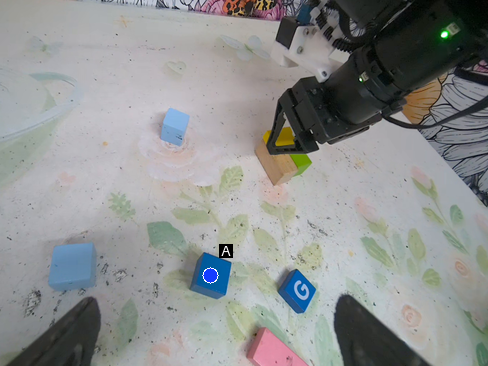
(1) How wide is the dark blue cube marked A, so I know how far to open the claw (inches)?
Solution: 1.4
